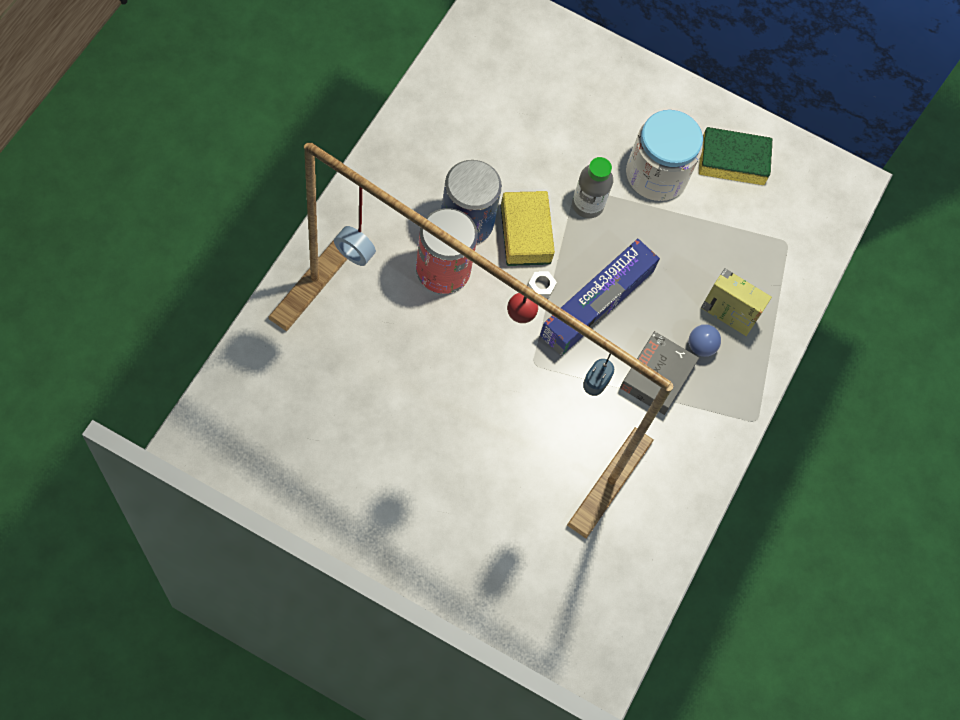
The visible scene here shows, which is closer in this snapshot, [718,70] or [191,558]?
[191,558]

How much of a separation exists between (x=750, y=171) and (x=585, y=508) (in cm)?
54.4

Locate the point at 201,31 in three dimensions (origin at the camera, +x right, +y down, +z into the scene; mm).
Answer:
(-559, -659, 2813)

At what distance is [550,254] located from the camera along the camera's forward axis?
1.873 metres

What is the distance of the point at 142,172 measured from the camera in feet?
8.799

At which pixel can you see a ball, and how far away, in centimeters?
(704, 340), 183.5 centimeters

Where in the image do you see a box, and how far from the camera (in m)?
(735,302), 1.833 m

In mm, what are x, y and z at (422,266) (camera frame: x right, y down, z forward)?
(-75, -122, 1826)

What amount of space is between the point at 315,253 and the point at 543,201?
12.96 inches

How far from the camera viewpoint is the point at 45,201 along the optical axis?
2.640m

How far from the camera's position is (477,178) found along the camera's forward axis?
5.961 feet

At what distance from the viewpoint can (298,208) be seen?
2.683 meters

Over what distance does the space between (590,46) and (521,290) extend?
0.678 metres

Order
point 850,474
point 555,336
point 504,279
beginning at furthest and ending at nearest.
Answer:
point 850,474 > point 555,336 > point 504,279

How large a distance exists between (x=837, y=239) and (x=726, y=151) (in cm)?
19.8

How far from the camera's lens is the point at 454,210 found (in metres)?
1.796

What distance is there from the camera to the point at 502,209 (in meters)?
1.909

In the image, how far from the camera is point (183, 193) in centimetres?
267.3

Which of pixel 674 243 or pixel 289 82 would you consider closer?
pixel 674 243
